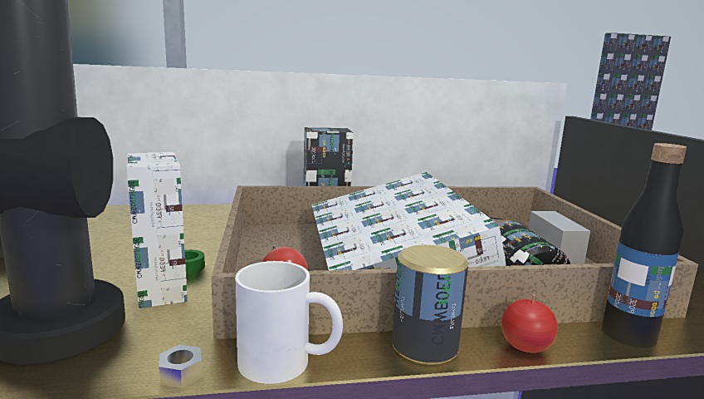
How far is the bottle seen at column 647, row 254 from me, looking through this camera?
A. 46.3 inches
B. 21.1 inches
B. 21.1 inches
Is the block seen at column 561, row 233 nearer to the camera than the point at column 386, row 247, or the other way round?
A. the block seen at column 561, row 233
B. the point at column 386, row 247
B. the point at column 386, row 247
The box seen at column 157, row 228 — depth?
A. 23.0 inches
B. 14.4 inches
A. 23.0 inches
So which is further, the point at column 15, row 47 or the point at column 645, row 296?
A. the point at column 15, row 47
B. the point at column 645, row 296
B. the point at column 645, row 296
Tell me the distance from the camera to the point at column 232, row 252.
A. 17.5 inches
B. 40.4 inches
C. 26.6 inches
D. 11.6 inches
C. 26.6 inches
I'd like to know the distance between the block seen at column 561, row 233 and the box seen at column 157, row 228.
A. 6.3 inches
B. 45.9 inches
C. 23.7 inches
D. 12.2 inches
C. 23.7 inches
